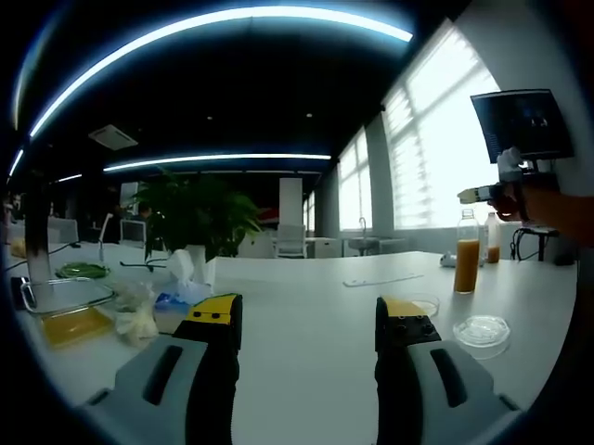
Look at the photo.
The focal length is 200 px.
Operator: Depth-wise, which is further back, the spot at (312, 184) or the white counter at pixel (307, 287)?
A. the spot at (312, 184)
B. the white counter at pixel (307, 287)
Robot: A. the spot at (312, 184)
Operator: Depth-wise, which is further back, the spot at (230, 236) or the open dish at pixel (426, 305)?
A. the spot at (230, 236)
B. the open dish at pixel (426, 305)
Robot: A. the spot at (230, 236)
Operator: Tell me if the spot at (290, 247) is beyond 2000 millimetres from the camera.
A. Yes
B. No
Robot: A. Yes
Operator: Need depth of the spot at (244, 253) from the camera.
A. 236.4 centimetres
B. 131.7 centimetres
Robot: A. 236.4 centimetres
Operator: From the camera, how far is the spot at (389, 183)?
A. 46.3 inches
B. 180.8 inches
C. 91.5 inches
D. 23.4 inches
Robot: C. 91.5 inches
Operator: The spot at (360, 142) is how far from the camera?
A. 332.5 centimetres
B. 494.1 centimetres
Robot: A. 332.5 centimetres
